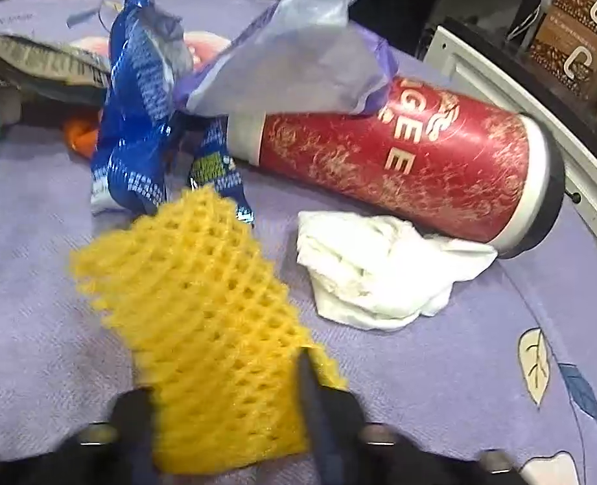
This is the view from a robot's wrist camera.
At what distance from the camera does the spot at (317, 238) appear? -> 16.7 cm
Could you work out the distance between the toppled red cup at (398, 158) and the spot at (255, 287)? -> 9.8 cm
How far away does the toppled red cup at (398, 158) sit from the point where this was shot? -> 18.1 cm
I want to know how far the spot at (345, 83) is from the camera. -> 15.3 cm
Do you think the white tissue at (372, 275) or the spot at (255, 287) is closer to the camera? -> The spot at (255, 287)
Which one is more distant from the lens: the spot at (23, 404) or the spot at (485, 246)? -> The spot at (485, 246)
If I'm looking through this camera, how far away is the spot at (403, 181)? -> 18.7 cm
